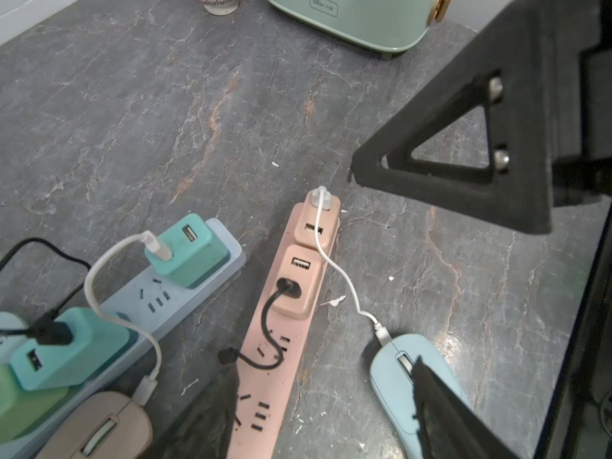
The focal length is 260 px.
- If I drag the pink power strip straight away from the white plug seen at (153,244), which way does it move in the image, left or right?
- Right
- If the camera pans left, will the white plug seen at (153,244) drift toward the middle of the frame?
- Yes
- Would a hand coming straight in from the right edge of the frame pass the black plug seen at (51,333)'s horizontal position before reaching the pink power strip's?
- No
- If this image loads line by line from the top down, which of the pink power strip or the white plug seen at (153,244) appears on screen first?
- The white plug
